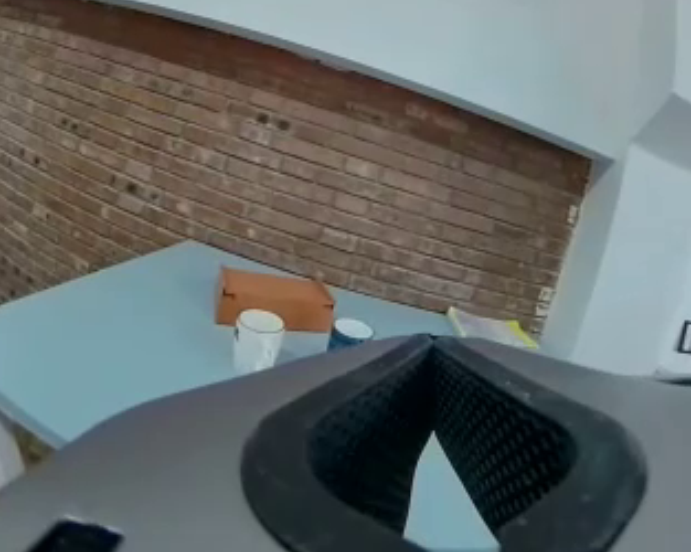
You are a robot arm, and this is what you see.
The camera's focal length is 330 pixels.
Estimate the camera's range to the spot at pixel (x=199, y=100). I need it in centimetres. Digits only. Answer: 96.4
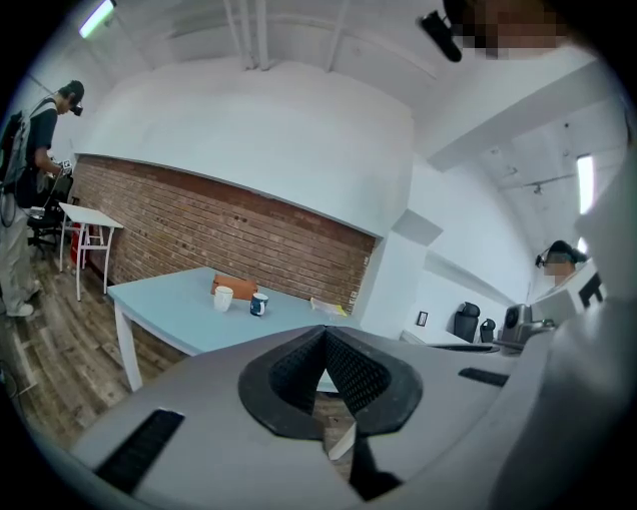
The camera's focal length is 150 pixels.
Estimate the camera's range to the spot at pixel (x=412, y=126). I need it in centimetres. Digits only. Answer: 115.5
